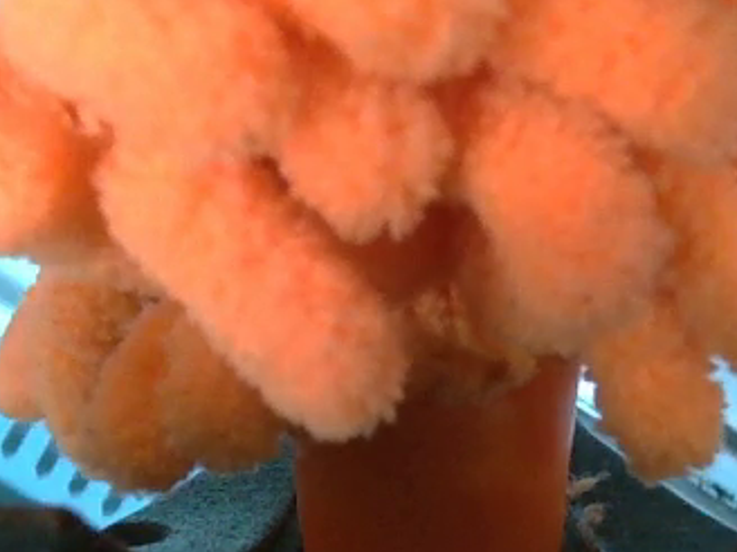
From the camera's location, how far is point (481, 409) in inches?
2.76

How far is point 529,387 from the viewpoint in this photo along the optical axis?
0.232 ft

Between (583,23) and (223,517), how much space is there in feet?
0.180

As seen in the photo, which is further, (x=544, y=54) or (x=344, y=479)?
(x=344, y=479)

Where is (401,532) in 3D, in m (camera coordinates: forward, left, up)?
(0.076, -0.003, -0.022)

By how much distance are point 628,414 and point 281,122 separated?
0.033 m

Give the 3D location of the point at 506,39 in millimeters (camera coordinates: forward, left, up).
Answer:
(54, -8, 14)

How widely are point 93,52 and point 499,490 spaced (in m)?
0.046

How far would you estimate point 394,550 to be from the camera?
77mm

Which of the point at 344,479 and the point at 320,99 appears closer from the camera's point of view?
the point at 320,99

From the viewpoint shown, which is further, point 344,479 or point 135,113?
point 344,479

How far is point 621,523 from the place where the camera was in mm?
79

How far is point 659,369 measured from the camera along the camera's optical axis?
6.2 centimetres

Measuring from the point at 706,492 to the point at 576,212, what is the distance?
0.217 m

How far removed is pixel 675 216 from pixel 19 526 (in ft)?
0.140

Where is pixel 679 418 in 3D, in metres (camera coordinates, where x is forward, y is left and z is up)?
(0.064, -0.023, -0.011)

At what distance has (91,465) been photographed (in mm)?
71

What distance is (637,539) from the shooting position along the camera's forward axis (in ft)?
0.247

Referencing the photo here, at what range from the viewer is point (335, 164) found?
54mm

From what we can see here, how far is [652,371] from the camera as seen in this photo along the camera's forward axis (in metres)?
0.062

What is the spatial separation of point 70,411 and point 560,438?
1.58 inches
